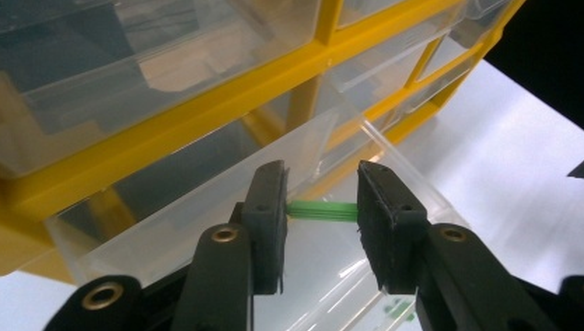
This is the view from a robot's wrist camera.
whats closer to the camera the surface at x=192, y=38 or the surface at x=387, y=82 surface at x=192, y=38
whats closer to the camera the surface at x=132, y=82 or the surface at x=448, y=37 surface at x=132, y=82
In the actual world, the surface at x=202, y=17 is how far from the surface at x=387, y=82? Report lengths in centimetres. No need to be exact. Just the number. 16
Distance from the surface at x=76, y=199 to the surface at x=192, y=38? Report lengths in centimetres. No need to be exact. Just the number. 6
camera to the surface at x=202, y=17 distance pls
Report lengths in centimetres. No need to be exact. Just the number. 9
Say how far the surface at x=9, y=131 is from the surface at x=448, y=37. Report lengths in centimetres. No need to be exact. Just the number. 26
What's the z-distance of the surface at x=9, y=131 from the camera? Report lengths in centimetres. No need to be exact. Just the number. 8
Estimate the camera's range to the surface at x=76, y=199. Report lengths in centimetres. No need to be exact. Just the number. 9
